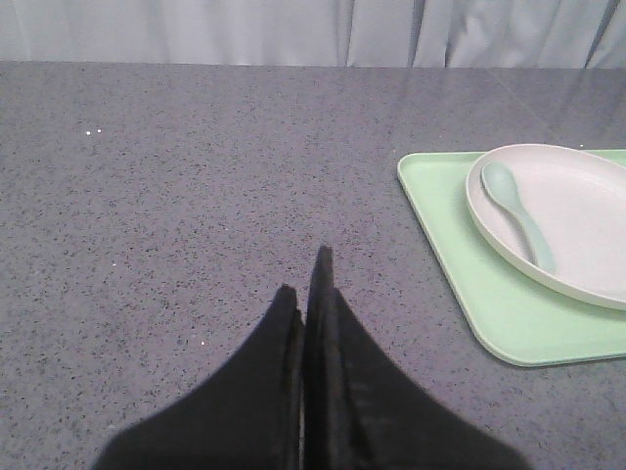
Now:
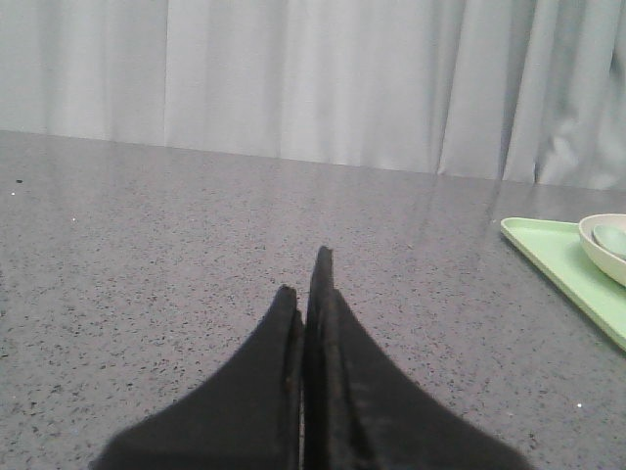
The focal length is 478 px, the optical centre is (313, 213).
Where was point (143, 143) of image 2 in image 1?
[1, 58]
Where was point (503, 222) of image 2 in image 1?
[399, 163]
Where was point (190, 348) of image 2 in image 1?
[85, 427]
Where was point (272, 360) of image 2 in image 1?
on the gripper
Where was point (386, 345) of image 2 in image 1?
hidden
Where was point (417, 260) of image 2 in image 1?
[311, 238]
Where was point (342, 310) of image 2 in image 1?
on the gripper
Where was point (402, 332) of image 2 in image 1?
hidden
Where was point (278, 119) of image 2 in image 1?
[159, 18]
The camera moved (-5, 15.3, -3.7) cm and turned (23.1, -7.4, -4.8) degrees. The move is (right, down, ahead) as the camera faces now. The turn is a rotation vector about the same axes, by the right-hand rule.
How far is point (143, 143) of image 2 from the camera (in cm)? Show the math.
In image 1: (1, 58)
Lens distortion: small
Corrected for the turn = (1, 58) rotated by (-23.1, 7.4, 4.8) degrees = (101, 240)
Parallax in y = 240 - 143 = 97 px
Pixels from centre = 240 - 213 = 27 px
Depth = (focal length · move down - pixels from centre · move ahead) / parallax = (478 · 15.3 - 27 · (-3.7)) / 97 = (7313.4 - (-99.9)) / 97 = 7413.3 / 97 = 76.4 cm
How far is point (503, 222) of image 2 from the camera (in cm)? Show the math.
In image 1: (399, 163)
Lens distortion: small
Corrected for the turn = (399, 163) rotated by (-23.1, 7.4, 4.8) degrees = (466, 373)
Parallax in y = 373 - 222 = 151 px
Pixels from centre = 373 - 213 = 160 px
Depth = (focal length · move down - pixels from centre · move ahead) / parallax = (478 · 15.3 - 160 · (-3.7)) / 151 = (7313.4 - (-592)) / 151 = 7905.4 / 151 = 52.4 cm
